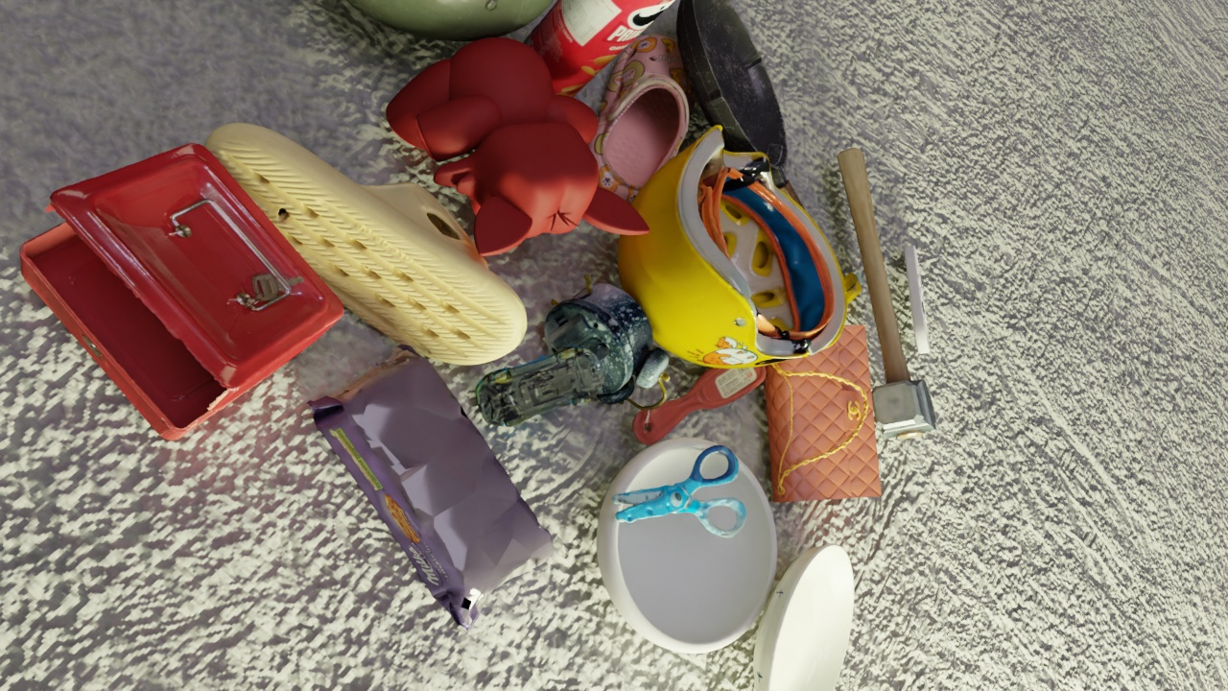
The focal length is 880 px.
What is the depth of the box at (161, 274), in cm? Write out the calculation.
Edge pixels: (83, 180), (259, 383)
True size across the line of sight ≈ 18.0 cm
Apparent size = sqrt((259 - 83)^2 + (383 - 180)^2) = 269 px
Depth = focal length * true size / apparent size = 880 * 18.0 / 269 = 58.9 cm
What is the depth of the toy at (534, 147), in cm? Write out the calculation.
Edge pixels: (482, 39), (620, 235)
True size across the line of sight ≈ 19.3 cm
Apparent size = sqrt((620 - 482)^2 + (235 - 39)^2) = 240 px
Depth = focal length * true size / apparent size = 880 * 19.3 / 240 = 70.8 cm
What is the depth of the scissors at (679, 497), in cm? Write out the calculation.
Edge pixels: (612, 501), (741, 502)
True size across the line of sight ≈ 10.6 cm
Apparent size = sqrt((741 - 612)^2 + (502 - 501)^2) = 129 px
Depth = focal length * true size / apparent size = 880 * 10.6 / 129 = 72.3 cm
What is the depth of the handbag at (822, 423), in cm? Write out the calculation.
Edge pixels: (847, 325), (860, 497)
True size across the line of sight ≈ 17.2 cm
Apparent size = sqrt((860 - 847)^2 + (497 - 325)^2) = 172 px
Depth = focal length * true size / apparent size = 880 * 17.2 / 172 = 88.0 cm
